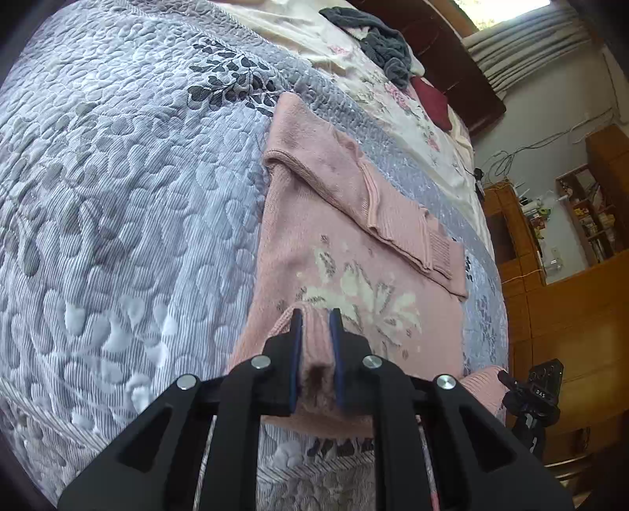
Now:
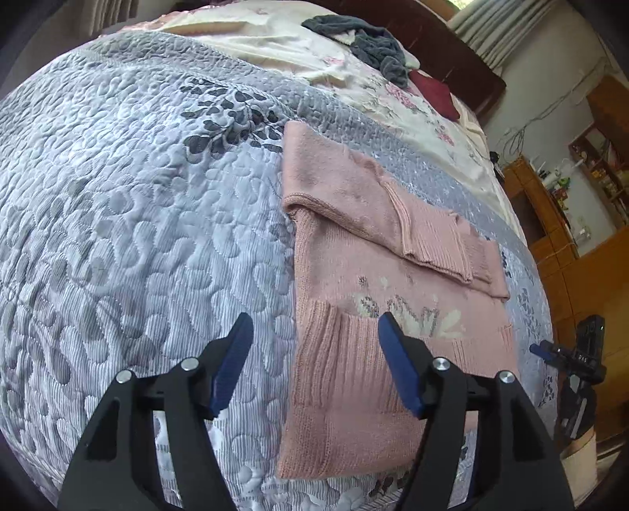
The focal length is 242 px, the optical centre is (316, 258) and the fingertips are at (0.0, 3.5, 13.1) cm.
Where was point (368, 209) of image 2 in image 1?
[341, 181]
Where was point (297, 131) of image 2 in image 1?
[290, 101]
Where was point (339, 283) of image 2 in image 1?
[302, 235]
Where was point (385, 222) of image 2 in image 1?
[355, 196]
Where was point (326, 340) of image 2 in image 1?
[281, 282]
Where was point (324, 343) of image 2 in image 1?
[280, 284]
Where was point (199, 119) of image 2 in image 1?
[205, 74]
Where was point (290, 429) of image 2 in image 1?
[235, 360]
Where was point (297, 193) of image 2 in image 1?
[278, 150]
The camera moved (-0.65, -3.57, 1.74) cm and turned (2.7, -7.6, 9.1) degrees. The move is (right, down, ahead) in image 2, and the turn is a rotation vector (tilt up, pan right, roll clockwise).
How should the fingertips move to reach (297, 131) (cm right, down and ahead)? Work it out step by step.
In image 1: (290, 101)
Lens distortion: too large to triangulate
Depth by eye ≈ 28.8 cm
Right of the camera ≈ -2.4 cm
Down from the camera ≈ -16.7 cm
Offset = (right, down, depth) - fingertips = (-2.4, -16.7, 28.8) - (0.0, 3.5, 13.1) = (-2.4, -20.2, 15.7) cm
If I closed now, would that point be between the fingertips? no
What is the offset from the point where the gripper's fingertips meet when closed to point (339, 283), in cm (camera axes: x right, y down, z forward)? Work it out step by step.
In image 1: (302, 235)
Lens distortion: small
Without the rotation = (302, 235) rotated by (-2.7, 7.6, -9.1) degrees = (331, 246)
Parallax in y = 246 - 283 = -37 px
Pixels from centre = 246 - 258 = -12 px
Depth = (focal length · move down - pixels from centre · move ahead) / parallax = (242 · (-3.57) - (-12) · 1.74) / (-37) = (-863.94 - (-20.88)) / (-37) = -843.06 / (-37) = 22.8 cm
Right of the camera = (x - centre x) · depth / focal length = (339 - 316) · 22.8 / 242 = 2.2 cm
Down from the camera = (y - centre y) · depth / focal length = (283 - 258) · 22.8 / 242 = 2.4 cm
Offset = (right, down, depth) - fingertips = (2.2, 2.4, 22.8) - (0.0, 3.5, 13.1) = (2.2, -1.1, 9.7) cm
If I closed now, would that point be between the fingertips? no
